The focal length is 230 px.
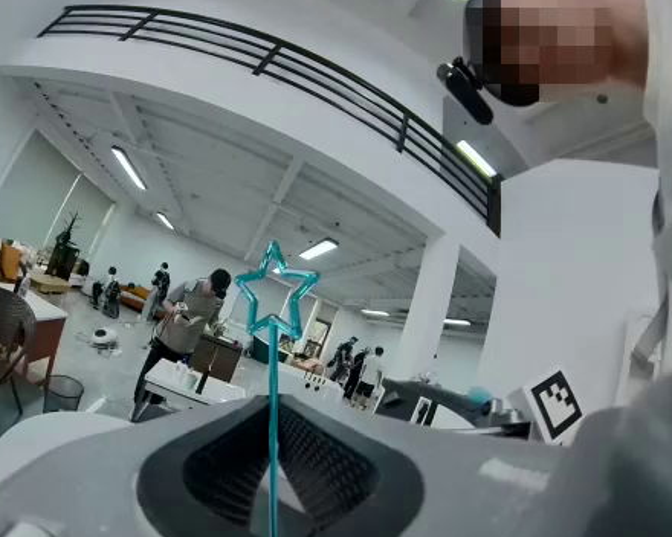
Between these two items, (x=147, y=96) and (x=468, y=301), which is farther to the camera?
(x=468, y=301)

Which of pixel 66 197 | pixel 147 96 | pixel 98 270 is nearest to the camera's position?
pixel 147 96

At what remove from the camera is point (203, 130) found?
6.420 feet

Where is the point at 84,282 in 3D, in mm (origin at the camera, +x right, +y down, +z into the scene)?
(-5514, 243, 3183)

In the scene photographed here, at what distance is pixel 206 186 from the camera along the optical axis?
310.2cm

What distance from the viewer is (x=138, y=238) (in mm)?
3774

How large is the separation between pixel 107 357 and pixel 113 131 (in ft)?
10.533

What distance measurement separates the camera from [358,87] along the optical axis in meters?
2.141

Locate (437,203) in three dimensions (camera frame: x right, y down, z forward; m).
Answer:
(0.972, -0.609, 2.168)

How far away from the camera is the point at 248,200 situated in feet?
10.620

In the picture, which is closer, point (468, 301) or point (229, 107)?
point (229, 107)

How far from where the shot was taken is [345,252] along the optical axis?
13.410 feet

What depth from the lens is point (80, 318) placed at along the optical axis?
2.268 metres

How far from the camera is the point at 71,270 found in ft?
8.821

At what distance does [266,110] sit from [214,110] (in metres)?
0.401

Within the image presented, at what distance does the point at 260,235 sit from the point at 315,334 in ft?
8.099

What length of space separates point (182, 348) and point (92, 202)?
14.836 feet
